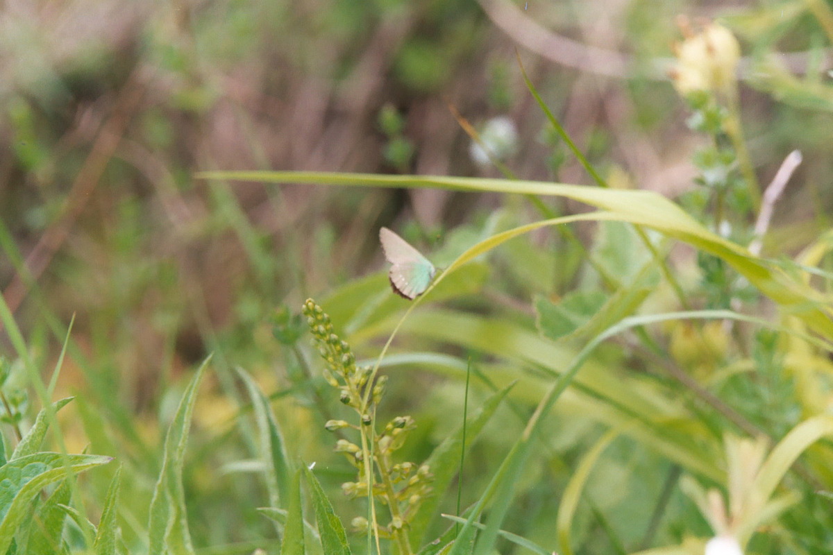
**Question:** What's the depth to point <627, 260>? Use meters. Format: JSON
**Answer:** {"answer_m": 0.311}

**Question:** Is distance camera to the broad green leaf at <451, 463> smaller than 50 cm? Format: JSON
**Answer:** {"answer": true}

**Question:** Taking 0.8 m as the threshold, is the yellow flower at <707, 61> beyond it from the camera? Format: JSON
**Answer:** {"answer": false}

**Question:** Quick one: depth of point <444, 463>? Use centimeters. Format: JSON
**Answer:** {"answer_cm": 23.5}

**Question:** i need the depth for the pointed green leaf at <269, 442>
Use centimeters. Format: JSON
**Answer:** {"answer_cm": 24.8}

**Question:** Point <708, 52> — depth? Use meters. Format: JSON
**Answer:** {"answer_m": 0.313}

